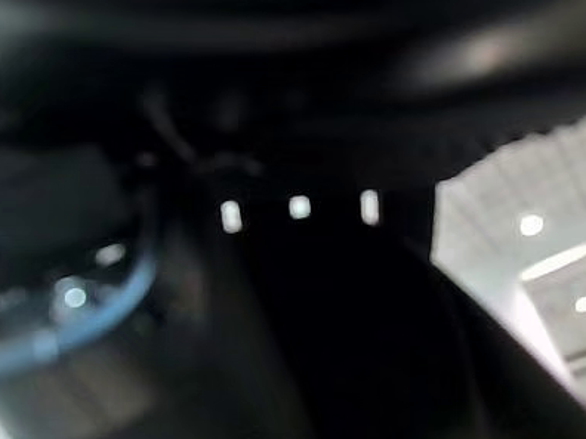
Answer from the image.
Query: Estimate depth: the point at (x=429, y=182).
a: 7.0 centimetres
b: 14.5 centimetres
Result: a
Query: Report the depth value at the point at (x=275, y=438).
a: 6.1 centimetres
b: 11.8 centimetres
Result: a
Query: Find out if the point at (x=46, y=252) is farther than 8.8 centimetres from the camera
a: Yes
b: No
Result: b
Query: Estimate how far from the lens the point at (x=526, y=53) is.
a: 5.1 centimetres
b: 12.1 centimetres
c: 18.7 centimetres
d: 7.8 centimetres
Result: a
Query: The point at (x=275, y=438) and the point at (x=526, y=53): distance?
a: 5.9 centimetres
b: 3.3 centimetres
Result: a
